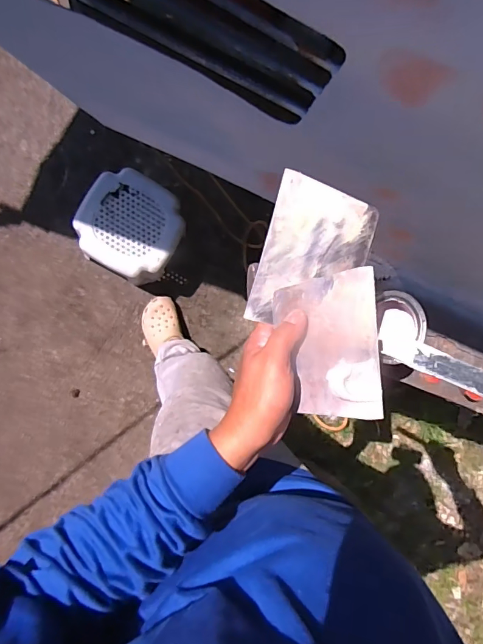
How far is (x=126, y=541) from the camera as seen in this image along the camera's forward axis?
33.5cm

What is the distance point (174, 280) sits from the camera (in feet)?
4.451

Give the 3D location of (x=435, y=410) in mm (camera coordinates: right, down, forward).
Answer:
(679, 310, 1436)

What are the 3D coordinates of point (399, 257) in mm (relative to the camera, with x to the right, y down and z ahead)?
(280, -113, 723)

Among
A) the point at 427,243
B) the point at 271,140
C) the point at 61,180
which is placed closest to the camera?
the point at 271,140

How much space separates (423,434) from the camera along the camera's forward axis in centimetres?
145.0

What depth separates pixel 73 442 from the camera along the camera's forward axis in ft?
4.336

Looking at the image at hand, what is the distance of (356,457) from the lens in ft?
4.741

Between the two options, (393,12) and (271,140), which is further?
(271,140)

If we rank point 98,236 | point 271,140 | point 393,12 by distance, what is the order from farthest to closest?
point 98,236 → point 271,140 → point 393,12

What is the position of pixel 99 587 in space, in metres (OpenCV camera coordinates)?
(-0.113, 0.210, 0.325)

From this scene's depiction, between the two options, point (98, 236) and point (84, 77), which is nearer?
point (84, 77)

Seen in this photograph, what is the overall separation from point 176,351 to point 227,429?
85.0 centimetres

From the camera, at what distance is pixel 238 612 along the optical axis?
0.278 meters

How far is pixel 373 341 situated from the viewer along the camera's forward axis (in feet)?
1.273

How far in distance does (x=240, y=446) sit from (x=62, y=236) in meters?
1.138

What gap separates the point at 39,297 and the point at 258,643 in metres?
1.231

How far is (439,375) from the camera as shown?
30.5 cm

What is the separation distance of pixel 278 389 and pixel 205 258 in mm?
1067

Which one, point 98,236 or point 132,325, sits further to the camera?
point 132,325

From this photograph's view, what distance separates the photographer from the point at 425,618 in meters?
0.294

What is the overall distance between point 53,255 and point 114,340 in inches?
12.63

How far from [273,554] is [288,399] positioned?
12.8 centimetres
